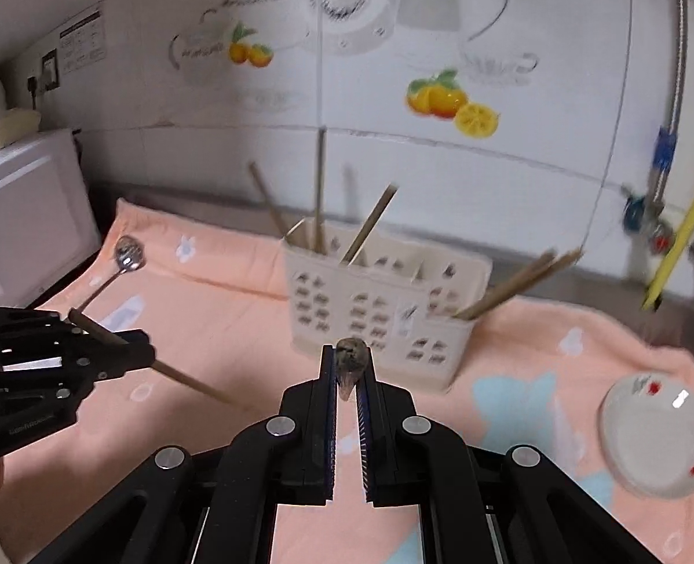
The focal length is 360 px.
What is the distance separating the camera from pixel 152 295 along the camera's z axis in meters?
0.48

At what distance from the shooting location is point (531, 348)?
406mm

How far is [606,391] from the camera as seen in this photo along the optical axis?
33.9 centimetres

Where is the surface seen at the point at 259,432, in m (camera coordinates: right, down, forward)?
(-0.019, 0.034, 0.073)

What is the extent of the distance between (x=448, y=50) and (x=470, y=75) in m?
0.03

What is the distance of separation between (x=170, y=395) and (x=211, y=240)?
0.779 ft

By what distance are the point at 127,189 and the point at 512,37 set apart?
2.045 ft

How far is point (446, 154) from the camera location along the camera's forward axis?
14.05 inches

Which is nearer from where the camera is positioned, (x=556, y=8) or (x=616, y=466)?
(x=556, y=8)

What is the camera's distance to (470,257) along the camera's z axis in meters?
0.33

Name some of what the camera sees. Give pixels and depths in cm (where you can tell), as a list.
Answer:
- cream plastic utensil holder (377, 303): 32.0 cm
- white appliance (30, 222)

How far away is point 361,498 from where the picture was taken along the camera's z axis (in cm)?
27.4

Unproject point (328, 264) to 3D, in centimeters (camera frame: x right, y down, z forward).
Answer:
(-1.7, -1.5, 31.7)

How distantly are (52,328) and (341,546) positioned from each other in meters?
0.27

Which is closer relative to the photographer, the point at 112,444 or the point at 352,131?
the point at 112,444

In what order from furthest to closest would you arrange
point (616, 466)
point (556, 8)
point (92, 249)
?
point (92, 249)
point (616, 466)
point (556, 8)

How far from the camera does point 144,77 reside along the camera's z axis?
414 millimetres

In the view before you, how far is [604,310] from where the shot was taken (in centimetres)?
35.4
